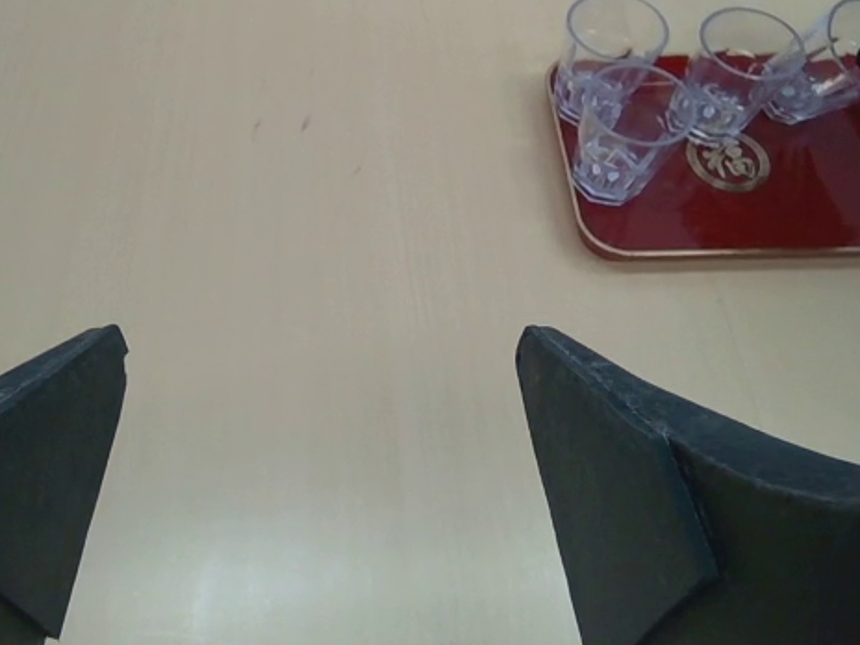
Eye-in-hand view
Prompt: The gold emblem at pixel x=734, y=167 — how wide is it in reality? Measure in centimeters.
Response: around 5.3 centimetres

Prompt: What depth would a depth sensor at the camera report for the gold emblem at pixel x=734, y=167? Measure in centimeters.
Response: around 48.3 centimetres

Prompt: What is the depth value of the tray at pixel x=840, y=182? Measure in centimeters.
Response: around 47.7 centimetres

